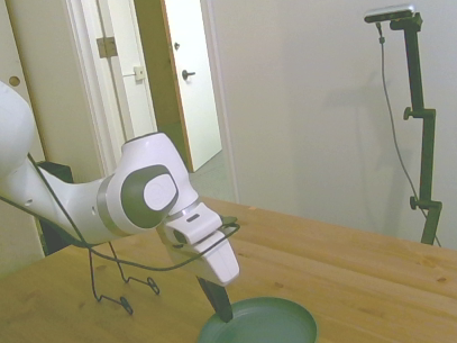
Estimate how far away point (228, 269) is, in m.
0.671
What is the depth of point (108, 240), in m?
0.654
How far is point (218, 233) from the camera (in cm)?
68.4
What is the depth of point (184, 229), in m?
0.674
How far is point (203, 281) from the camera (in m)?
0.759
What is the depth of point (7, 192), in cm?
56.3
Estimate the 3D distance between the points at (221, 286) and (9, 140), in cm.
43.0
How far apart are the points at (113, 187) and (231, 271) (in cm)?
21.9
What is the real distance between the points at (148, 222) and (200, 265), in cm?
14.5
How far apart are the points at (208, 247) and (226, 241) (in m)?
0.031
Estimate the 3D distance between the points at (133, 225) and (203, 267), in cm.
15.3
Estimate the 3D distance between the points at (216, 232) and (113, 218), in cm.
16.0
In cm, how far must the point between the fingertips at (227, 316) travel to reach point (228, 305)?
2.6
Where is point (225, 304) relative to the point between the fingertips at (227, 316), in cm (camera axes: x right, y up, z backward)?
-0.3, 2.7, 1.6
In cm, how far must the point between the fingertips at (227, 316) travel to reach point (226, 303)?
3.2
